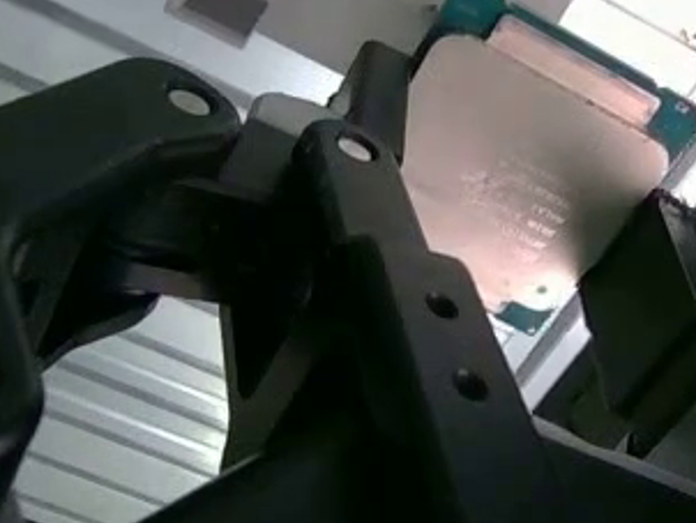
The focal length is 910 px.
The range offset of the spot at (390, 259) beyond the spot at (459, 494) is 2.2 centimetres.
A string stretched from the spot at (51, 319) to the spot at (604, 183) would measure 8.5 centimetres.
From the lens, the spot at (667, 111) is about 13.5 centimetres away.
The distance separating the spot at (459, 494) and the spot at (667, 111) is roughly 8.9 centimetres.
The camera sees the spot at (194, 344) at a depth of 49.9 centimetres.
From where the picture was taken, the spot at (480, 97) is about 13.6 centimetres away.
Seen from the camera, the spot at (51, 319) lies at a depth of 9.9 centimetres.
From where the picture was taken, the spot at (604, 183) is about 14.2 centimetres away.
